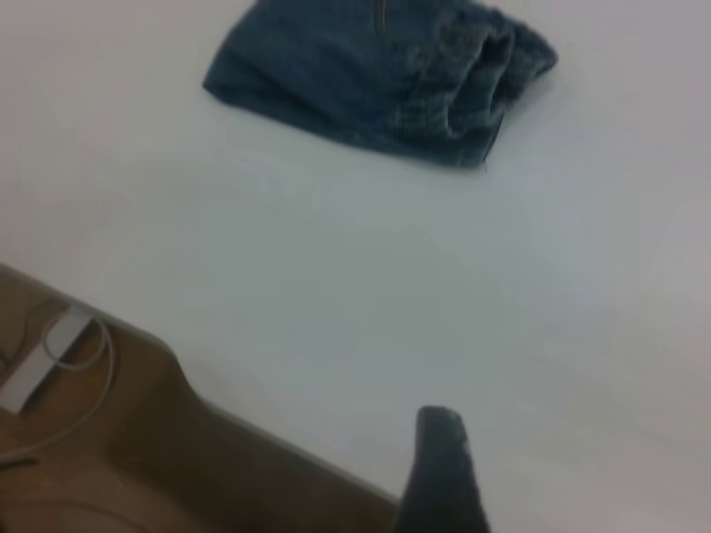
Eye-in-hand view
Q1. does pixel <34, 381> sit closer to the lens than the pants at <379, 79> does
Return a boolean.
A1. false

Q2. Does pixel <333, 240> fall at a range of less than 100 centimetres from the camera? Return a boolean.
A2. true

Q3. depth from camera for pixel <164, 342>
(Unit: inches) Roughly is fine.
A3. The camera is 19 inches from pixel <164, 342>.

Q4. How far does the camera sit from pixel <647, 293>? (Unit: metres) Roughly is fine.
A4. The depth is 0.50 metres.

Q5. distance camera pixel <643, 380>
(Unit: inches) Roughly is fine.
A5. 18 inches.

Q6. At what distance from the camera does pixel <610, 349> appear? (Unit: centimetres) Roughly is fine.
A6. The depth is 47 centimetres.

